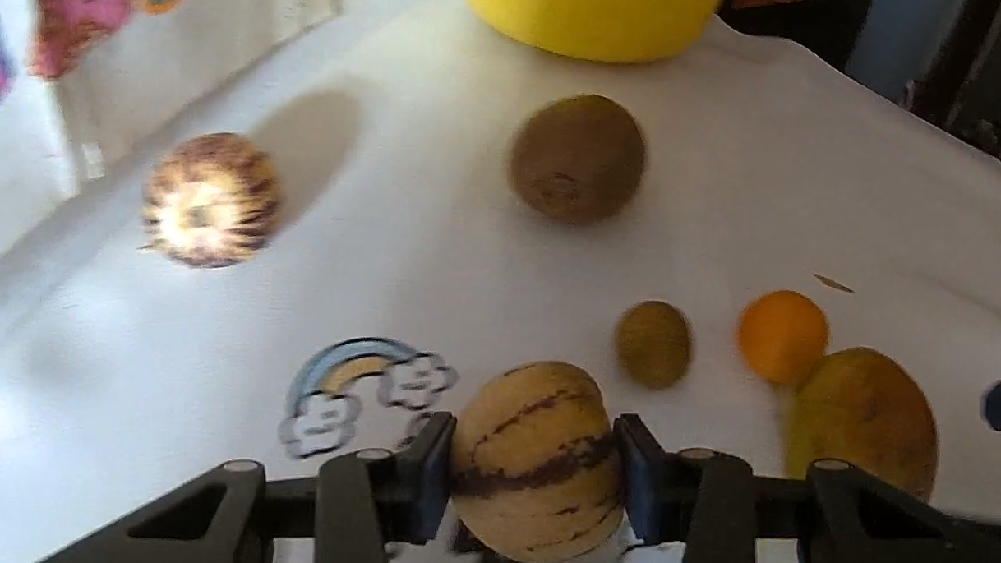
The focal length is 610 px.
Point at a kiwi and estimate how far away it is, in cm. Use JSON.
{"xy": [577, 154], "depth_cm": 23.0}
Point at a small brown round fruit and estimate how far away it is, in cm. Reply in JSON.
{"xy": [211, 196], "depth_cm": 18.7}
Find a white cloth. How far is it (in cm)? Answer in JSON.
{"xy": [148, 373], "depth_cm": 17.6}
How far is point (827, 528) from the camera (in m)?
0.074
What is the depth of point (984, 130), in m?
1.676
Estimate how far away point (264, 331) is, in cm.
19.7
